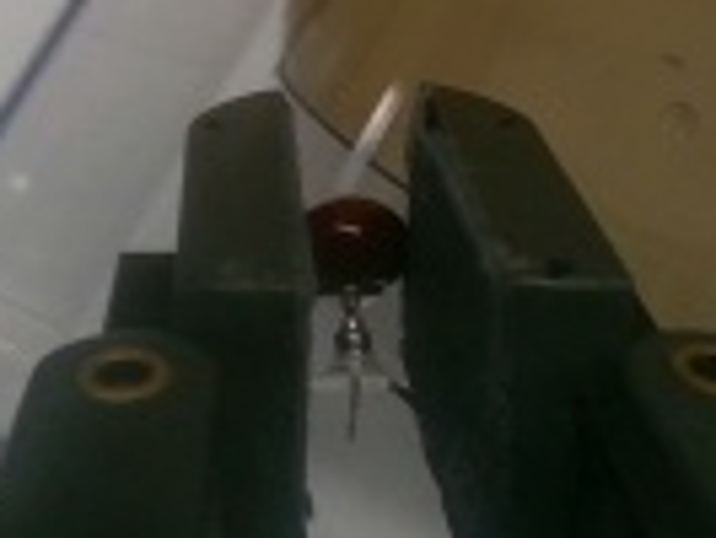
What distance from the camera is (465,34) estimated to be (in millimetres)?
269

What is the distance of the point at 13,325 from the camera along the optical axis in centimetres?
26.0

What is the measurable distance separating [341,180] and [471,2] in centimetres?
5.5

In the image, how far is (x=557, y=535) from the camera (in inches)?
3.23

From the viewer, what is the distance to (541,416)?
0.079 meters

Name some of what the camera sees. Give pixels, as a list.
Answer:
- small dark red knob (347,239)

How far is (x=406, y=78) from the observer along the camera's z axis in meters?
0.264

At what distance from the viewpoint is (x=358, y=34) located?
10.45 inches

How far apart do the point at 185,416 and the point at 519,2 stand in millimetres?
221

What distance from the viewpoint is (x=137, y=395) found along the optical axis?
71 mm

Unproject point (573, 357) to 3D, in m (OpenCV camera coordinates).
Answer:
(0.014, 0.005, 0.078)

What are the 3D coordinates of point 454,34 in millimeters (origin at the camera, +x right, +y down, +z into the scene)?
(22, -54, 269)

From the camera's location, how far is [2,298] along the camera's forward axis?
262 mm

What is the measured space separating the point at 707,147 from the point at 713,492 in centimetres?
21.1
